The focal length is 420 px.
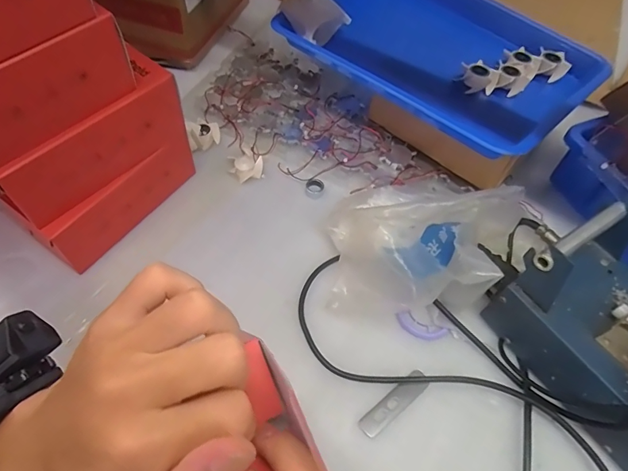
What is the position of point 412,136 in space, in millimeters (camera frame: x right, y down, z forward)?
(124, -126, 547)

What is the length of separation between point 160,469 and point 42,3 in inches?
12.06

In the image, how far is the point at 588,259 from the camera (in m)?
0.408

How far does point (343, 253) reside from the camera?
442mm

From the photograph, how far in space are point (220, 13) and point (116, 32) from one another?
14.23 inches

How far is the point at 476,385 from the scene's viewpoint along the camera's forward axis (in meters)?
0.400

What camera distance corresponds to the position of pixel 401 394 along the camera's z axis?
0.395 m

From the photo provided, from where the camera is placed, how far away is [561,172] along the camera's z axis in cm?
53.5

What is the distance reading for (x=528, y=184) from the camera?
1.782 feet

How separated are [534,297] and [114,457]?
34.6cm

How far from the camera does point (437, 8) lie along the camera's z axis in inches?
24.88

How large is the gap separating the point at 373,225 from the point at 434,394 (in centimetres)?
16.5

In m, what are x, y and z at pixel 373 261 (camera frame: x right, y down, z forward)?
(0.056, 0.025, 0.414)

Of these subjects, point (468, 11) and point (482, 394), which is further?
point (468, 11)

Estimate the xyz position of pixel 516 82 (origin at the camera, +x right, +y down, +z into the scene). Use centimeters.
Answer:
(22.5, -17.1, 49.2)

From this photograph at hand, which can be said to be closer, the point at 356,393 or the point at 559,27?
the point at 356,393

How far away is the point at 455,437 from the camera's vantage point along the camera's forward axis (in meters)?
0.375

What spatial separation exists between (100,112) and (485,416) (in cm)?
43.5

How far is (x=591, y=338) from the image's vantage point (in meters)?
0.366

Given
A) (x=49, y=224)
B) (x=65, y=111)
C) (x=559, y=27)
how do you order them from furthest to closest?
(x=559, y=27), (x=49, y=224), (x=65, y=111)

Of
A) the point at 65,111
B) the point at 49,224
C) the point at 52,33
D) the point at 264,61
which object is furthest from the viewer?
the point at 264,61

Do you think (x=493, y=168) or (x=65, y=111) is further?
(x=493, y=168)

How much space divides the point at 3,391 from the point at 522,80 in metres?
0.550
